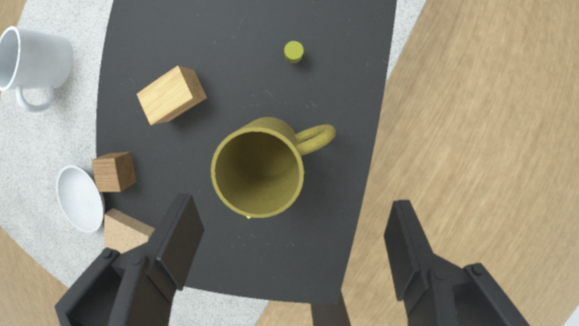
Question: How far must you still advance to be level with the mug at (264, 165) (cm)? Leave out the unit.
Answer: 16.7

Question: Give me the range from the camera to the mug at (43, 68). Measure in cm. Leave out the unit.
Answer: 18.8

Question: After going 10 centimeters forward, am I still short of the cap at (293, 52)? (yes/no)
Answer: yes

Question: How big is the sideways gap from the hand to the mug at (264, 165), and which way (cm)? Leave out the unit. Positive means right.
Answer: -5.0

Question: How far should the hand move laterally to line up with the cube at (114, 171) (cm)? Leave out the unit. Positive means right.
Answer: -22.6

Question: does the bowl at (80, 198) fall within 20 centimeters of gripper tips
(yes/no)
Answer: no

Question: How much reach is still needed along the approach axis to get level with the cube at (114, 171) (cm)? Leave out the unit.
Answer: 11.8

